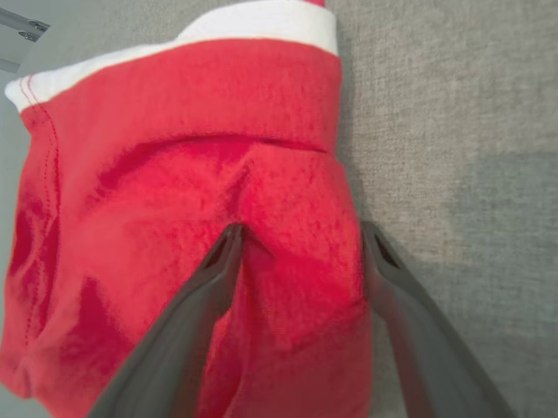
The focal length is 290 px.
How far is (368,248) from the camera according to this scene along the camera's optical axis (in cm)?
9.0

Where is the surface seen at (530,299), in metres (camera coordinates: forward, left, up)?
(0.076, -0.070, -0.025)

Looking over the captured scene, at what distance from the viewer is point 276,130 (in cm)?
9.8

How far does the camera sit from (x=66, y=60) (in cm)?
29.2

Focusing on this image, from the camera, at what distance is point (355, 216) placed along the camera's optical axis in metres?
0.10

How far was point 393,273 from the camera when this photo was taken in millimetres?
79

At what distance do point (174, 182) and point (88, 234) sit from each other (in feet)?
0.17

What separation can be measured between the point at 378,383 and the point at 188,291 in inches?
2.89

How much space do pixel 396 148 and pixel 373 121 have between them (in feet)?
0.04

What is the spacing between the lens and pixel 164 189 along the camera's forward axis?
4.77 inches

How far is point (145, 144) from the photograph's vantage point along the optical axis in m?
0.11

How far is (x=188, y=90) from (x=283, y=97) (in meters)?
0.04

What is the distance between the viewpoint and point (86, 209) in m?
0.13

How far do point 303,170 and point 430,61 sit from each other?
0.06 m

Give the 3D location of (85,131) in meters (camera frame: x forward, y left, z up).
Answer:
(0.130, 0.086, 0.035)

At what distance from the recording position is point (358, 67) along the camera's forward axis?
10.7 centimetres

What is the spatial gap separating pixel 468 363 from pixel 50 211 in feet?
0.60

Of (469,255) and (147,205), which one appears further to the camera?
(147,205)

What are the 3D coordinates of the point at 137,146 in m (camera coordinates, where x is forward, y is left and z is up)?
(0.115, 0.056, 0.025)

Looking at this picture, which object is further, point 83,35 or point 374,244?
point 83,35

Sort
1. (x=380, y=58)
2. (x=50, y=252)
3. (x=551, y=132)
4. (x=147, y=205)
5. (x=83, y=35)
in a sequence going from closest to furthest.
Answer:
(x=551, y=132) < (x=380, y=58) < (x=147, y=205) < (x=50, y=252) < (x=83, y=35)

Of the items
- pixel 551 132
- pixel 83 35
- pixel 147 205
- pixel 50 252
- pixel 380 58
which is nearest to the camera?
pixel 551 132

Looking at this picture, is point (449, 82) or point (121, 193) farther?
point (121, 193)
